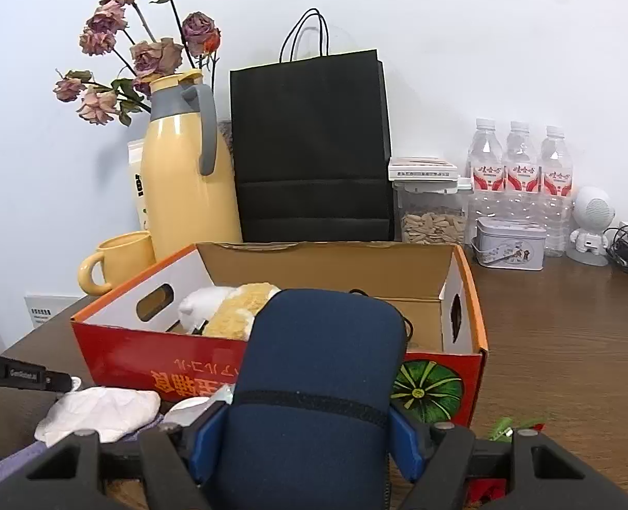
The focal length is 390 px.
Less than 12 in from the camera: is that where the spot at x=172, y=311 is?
no
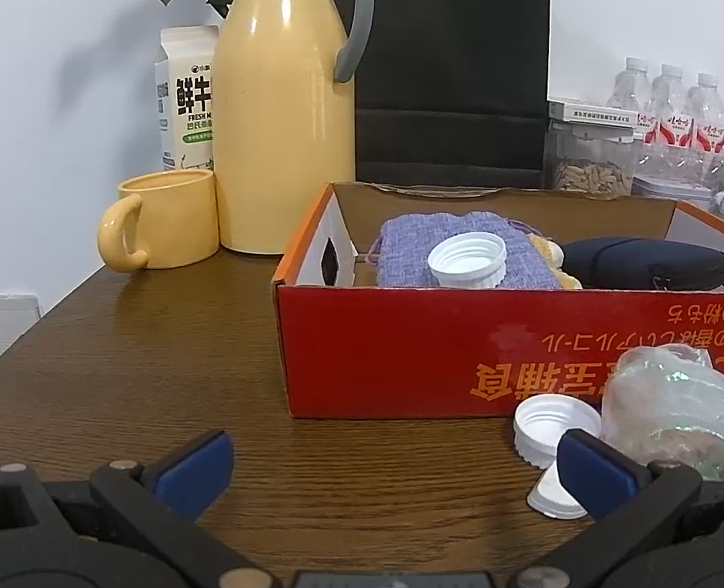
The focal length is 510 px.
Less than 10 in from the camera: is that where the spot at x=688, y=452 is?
yes
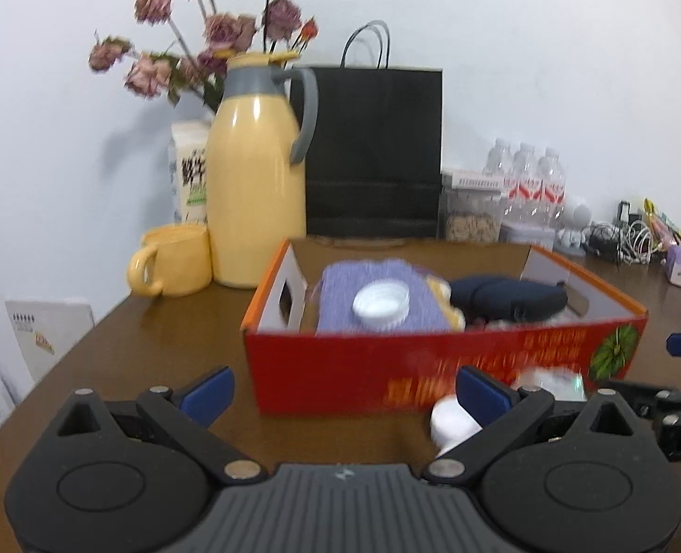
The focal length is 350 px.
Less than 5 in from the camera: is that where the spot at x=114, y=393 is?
no
